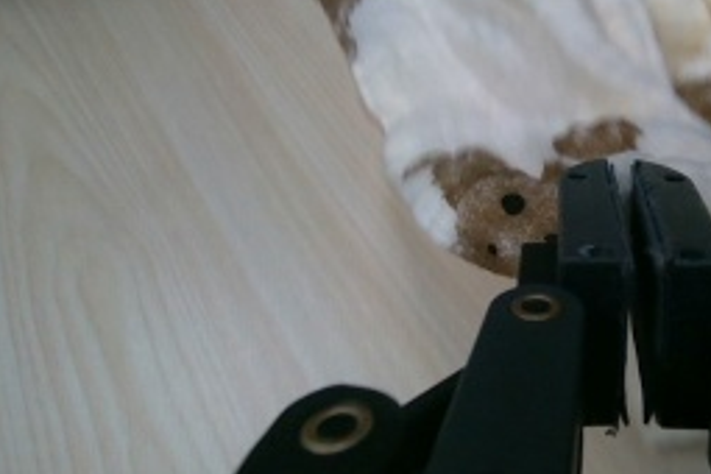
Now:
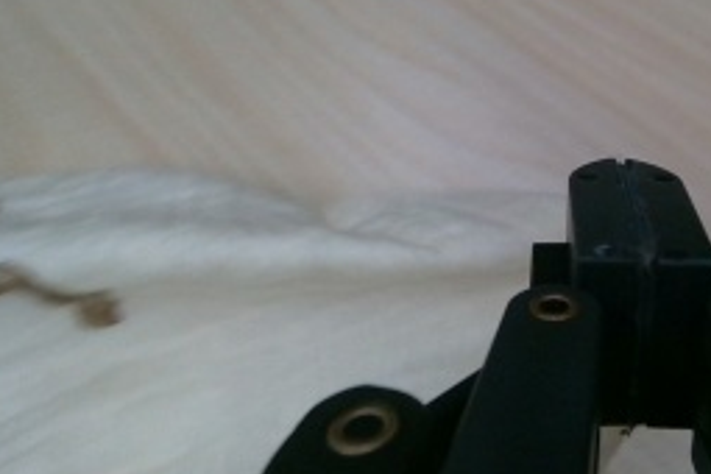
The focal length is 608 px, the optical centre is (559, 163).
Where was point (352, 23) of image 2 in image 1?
out of view
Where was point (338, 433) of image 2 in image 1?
on the gripper
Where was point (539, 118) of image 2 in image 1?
out of view
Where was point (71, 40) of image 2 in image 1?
out of view
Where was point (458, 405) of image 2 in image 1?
on the gripper
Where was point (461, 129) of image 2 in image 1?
out of view
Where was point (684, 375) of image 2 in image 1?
on the gripper
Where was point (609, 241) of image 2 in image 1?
on the gripper
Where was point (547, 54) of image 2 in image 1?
out of view
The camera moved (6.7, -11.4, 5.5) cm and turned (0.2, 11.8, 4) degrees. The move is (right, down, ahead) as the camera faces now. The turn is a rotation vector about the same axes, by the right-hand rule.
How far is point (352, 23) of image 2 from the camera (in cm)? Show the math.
In image 1: out of view, so can't triangulate
Estimated depth ≈ 23.0 cm
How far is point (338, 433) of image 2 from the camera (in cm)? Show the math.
In image 1: it moves with the camera, so can't triangulate
Estimated depth ≈ 5.5 cm
